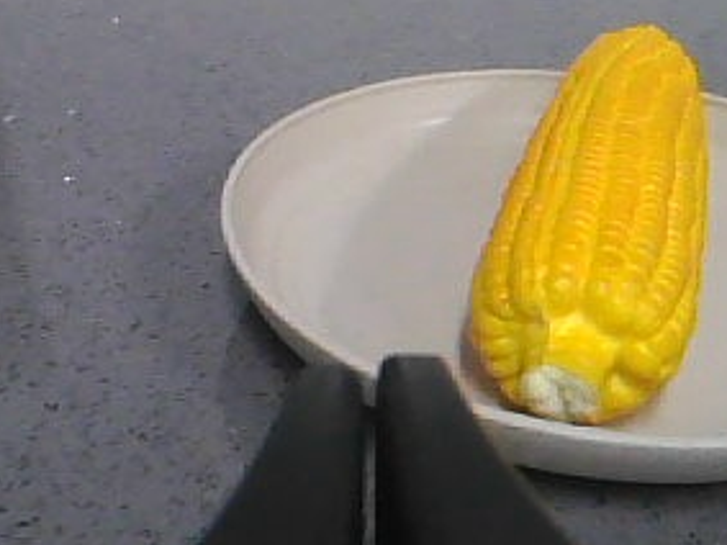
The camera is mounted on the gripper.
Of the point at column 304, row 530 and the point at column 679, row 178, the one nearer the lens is the point at column 304, row 530.
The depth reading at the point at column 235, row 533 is 9 centimeters.
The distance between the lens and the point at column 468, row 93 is 44 centimeters.
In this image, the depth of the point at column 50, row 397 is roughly 31 centimeters.
